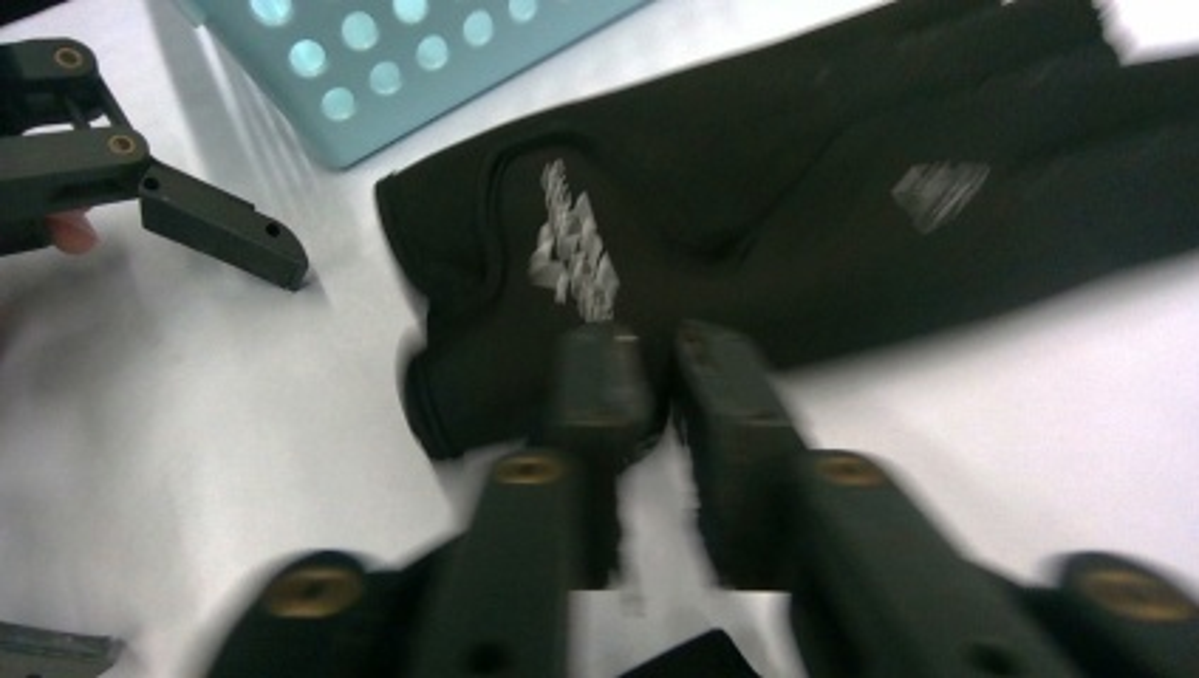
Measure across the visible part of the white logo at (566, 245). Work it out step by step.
True size ≈ 1.5 cm
Edge pixels: (533, 258), (596, 235)
Size in the image = √((596 - 533)² + (258 - 235)²) = 67 px
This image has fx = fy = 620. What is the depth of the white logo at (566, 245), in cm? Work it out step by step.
Distance from the camera = focal length · true size / size in the image = 620 · 1.5 / 67 = 13.9 cm
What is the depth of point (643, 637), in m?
0.118
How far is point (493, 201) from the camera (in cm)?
14.5
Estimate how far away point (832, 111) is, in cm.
14.9
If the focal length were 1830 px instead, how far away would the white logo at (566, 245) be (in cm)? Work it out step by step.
Distance from the camera = focal length · true size / size in the image = 1830 · 1.5 / 67 = 41.0 cm
